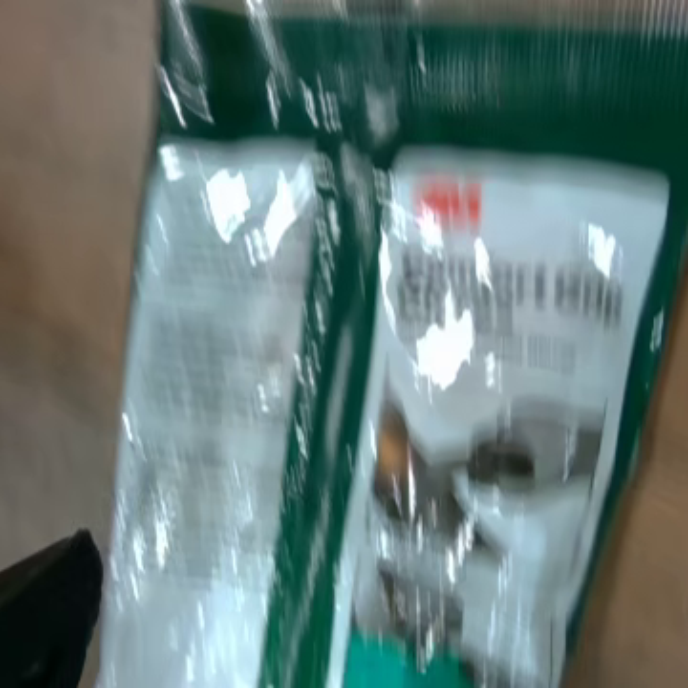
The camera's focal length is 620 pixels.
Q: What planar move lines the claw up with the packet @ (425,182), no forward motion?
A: Correction is 0.6 cm to the right and 4.5 cm up.
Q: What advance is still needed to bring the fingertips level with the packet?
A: 7.3 cm.
